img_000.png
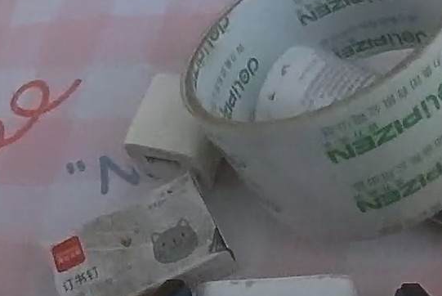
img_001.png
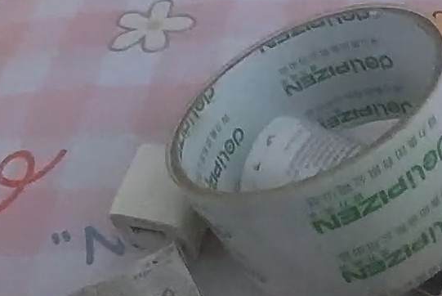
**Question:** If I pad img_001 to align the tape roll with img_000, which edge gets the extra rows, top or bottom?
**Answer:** bottom

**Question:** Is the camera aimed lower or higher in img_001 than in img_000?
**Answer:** higher

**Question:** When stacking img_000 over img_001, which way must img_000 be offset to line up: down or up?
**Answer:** down

